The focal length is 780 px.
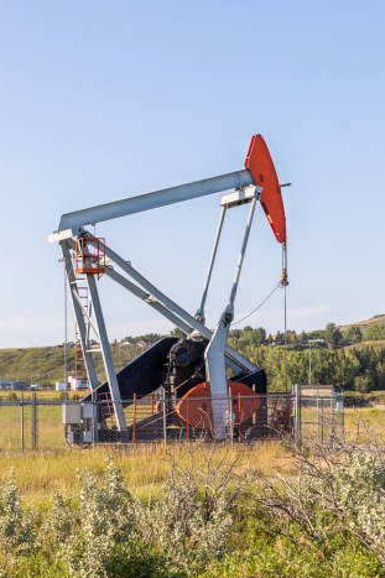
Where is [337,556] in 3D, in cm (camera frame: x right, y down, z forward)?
(117, 217, 639)

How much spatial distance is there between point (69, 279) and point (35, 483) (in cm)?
816

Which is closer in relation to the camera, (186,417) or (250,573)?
(250,573)

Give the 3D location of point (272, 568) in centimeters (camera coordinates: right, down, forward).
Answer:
(65, 225, 635)

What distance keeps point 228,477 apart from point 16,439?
926 inches

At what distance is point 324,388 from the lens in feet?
80.2

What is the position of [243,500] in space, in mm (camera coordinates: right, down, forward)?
(684, 2853, 10605)

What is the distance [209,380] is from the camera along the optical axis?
70.9ft

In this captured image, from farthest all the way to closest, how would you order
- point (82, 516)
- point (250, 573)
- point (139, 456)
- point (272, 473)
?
1. point (139, 456)
2. point (272, 473)
3. point (82, 516)
4. point (250, 573)

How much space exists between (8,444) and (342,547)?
20380mm

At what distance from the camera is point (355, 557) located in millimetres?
6279

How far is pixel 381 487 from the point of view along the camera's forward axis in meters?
7.27

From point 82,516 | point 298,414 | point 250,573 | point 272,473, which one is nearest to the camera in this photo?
point 250,573

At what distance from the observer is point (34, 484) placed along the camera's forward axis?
13735mm

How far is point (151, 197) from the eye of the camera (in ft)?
67.6

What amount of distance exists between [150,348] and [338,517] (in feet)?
52.5

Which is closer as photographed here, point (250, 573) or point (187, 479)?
point (250, 573)

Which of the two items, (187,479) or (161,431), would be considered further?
(161,431)

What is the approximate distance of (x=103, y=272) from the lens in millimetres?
20698

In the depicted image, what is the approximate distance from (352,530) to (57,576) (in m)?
2.58

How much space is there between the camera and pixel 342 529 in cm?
683

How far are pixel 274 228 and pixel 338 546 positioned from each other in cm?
1659

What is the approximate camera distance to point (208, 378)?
21660 millimetres
